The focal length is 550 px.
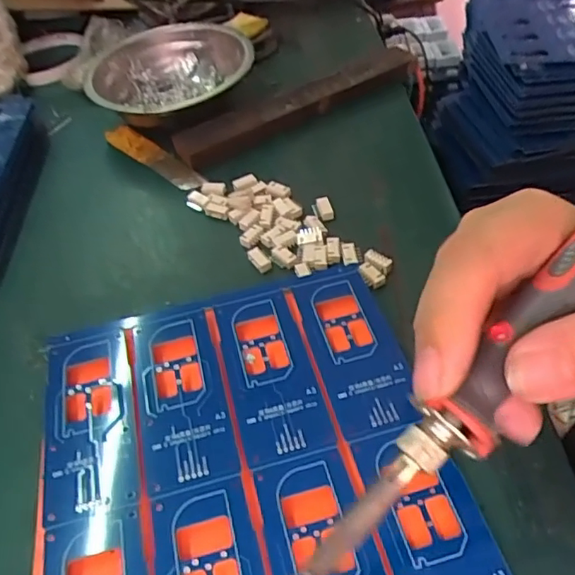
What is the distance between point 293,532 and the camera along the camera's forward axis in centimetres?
20.4

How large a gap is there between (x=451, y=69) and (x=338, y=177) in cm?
66.9

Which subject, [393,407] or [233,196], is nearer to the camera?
[393,407]

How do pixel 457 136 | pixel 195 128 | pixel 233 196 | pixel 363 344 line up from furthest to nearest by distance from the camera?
1. pixel 457 136
2. pixel 195 128
3. pixel 233 196
4. pixel 363 344

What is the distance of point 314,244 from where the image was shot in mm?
329

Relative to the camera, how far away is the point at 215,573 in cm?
19.6

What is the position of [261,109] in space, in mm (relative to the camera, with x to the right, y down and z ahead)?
(-20, -133, 414)

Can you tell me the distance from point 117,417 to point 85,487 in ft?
0.102

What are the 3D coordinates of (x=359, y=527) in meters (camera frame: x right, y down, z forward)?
(0.020, 0.067, 0.155)

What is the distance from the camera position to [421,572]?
0.630ft

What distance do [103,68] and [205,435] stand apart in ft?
1.053

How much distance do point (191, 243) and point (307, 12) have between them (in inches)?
12.54

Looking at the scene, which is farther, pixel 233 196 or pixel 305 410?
pixel 233 196

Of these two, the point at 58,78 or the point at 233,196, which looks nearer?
the point at 233,196

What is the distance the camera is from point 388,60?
1.489 ft

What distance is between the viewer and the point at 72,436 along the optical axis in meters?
0.236

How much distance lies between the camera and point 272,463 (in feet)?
0.728

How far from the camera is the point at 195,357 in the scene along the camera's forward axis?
0.259 meters

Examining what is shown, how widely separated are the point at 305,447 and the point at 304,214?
0.553 feet

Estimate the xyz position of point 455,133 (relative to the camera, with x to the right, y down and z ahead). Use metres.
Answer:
(0.243, -0.222, 0.801)

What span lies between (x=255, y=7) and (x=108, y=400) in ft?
1.389

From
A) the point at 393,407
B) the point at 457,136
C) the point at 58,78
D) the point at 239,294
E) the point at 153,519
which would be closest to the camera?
the point at 153,519

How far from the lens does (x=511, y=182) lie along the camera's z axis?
0.756 meters
